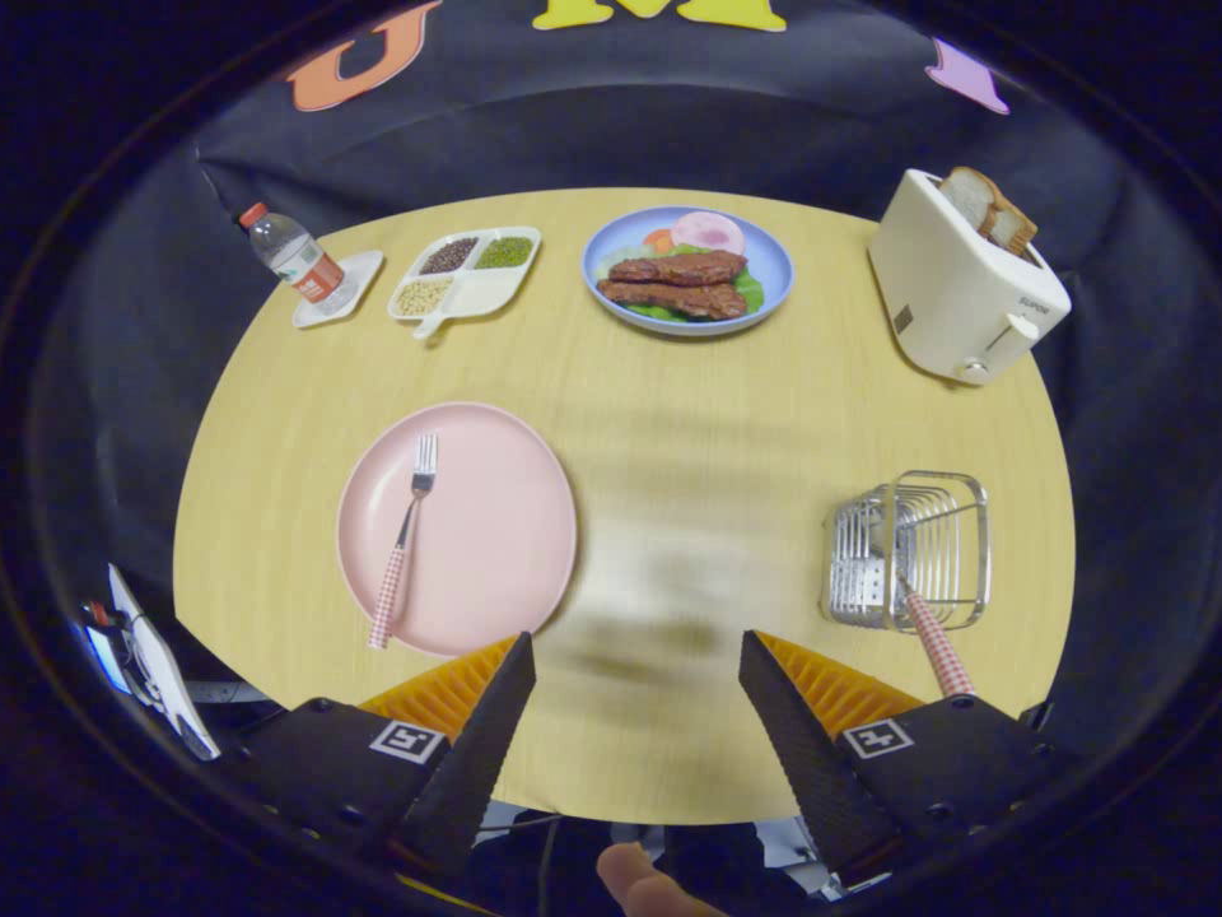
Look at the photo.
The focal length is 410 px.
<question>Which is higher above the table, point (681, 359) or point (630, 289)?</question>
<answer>Point (630, 289).</answer>
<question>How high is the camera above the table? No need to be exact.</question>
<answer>12 inches.</answer>
